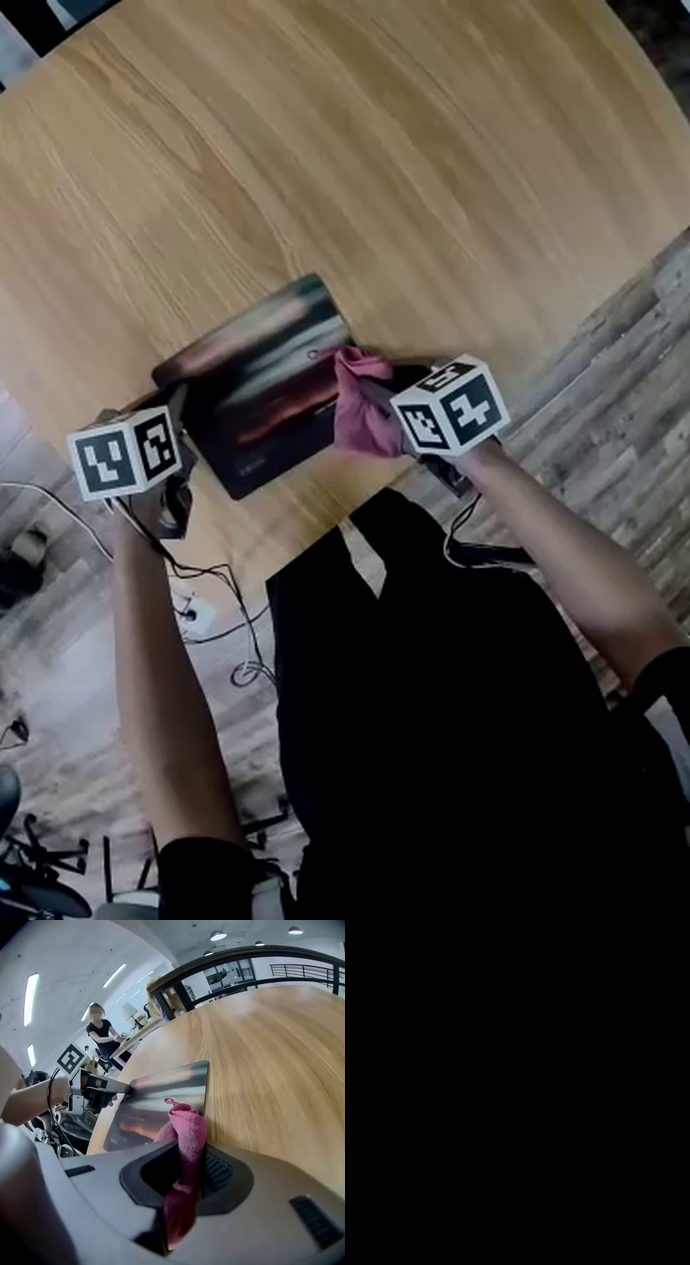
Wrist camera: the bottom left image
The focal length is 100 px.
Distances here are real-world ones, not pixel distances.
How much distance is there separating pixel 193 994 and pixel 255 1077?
0.76 meters

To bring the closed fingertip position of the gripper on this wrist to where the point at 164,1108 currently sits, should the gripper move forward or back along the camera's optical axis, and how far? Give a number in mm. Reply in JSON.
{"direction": "forward", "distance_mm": 64}

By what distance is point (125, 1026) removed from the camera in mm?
4413

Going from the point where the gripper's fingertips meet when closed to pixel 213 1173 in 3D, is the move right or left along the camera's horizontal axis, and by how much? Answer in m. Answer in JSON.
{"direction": "right", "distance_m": 0.020}

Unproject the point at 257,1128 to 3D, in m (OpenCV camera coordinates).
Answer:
(0.085, 0.039, 0.078)

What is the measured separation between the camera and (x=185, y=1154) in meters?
0.08

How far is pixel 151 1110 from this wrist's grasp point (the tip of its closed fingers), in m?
0.10

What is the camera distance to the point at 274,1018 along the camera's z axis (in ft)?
0.41

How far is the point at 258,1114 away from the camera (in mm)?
84

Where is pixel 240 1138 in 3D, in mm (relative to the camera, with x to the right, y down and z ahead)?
(69, 48, 85)

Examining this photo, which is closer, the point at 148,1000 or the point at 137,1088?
the point at 137,1088

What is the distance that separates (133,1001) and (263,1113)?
5.79 m

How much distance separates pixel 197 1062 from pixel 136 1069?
9.90 inches

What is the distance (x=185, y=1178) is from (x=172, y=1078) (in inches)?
6.57

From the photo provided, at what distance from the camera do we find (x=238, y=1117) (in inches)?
3.82

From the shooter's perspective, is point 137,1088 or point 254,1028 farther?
point 137,1088

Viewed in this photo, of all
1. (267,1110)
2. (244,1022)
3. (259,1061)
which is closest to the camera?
(267,1110)

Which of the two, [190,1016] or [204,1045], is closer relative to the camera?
[204,1045]

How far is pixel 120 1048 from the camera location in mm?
1236

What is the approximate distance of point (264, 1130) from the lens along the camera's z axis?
7.3 cm

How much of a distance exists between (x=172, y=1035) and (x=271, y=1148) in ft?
1.38

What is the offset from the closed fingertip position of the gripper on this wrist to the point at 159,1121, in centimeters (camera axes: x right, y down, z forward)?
(-3.3, -0.1, 5.4)

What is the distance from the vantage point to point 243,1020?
0.592 feet

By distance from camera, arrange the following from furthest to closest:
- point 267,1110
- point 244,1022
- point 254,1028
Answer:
1. point 244,1022
2. point 254,1028
3. point 267,1110

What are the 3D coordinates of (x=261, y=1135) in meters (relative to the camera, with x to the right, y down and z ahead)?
(0.086, 0.045, 0.073)

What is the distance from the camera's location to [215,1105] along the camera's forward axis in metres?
0.12

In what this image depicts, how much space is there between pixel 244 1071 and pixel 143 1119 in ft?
0.62
